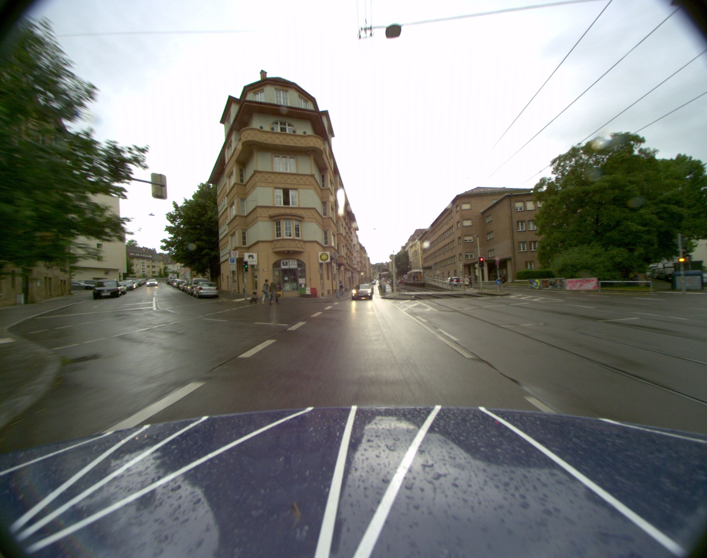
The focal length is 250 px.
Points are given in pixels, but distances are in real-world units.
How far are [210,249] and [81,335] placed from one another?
96.9 ft

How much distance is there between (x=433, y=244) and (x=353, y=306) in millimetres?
66162

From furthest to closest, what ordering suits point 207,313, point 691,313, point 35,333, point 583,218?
point 583,218
point 207,313
point 35,333
point 691,313

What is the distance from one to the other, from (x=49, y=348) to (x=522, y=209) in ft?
166

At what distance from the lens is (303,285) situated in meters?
23.4

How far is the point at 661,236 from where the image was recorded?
23150mm

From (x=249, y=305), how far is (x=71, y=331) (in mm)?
8016

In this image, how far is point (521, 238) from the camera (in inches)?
1582

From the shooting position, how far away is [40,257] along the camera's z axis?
411cm

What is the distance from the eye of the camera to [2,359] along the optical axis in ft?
18.9

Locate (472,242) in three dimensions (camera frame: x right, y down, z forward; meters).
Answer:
(23.43, -7.94, 49.55)

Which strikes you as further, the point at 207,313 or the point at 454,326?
the point at 207,313

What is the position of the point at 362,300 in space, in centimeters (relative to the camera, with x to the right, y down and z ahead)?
(69, 159, 2151)

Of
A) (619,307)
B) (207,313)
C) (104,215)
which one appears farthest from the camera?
(207,313)

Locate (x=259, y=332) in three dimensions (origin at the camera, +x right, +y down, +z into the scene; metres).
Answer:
(-3.18, 1.71, 8.30)

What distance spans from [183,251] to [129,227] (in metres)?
37.3

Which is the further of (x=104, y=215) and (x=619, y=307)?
(x=619, y=307)

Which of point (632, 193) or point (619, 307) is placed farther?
point (632, 193)

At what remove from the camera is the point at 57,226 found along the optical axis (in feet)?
15.2

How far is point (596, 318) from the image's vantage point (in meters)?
8.35

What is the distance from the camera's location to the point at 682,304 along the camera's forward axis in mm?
10567

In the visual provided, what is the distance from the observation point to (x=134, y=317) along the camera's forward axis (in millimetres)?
12090

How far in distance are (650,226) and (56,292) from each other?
55.4m
